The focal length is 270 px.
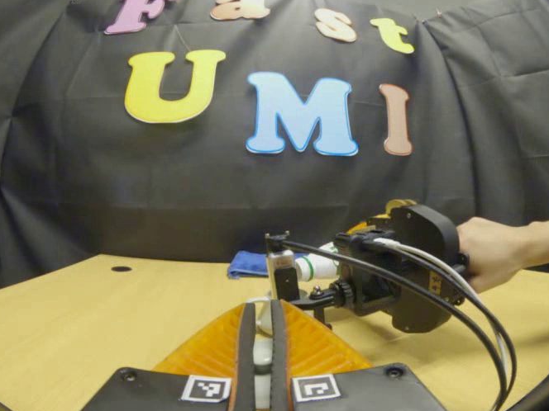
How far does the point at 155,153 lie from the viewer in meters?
0.726

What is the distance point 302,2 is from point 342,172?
904mm

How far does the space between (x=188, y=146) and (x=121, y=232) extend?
38.2 centimetres

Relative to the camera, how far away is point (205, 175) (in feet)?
2.488

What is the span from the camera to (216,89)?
2.499 feet

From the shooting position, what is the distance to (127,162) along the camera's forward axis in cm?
70.8

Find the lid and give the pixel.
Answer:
[262,352]

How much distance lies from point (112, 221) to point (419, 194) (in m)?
1.089

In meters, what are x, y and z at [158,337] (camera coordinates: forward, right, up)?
(0.308, -0.162, -0.221)

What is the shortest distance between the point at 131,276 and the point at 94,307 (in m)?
0.219

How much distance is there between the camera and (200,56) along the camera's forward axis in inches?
29.55

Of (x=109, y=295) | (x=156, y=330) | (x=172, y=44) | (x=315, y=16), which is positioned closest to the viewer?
(x=156, y=330)

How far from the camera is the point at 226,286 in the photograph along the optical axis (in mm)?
579

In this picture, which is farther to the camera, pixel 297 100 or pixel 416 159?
pixel 416 159

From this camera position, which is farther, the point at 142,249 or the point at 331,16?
the point at 331,16

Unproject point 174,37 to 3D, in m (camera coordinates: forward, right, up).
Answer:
(0.732, -0.358, 0.700)

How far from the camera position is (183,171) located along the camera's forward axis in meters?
0.746

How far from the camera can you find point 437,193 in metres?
0.914
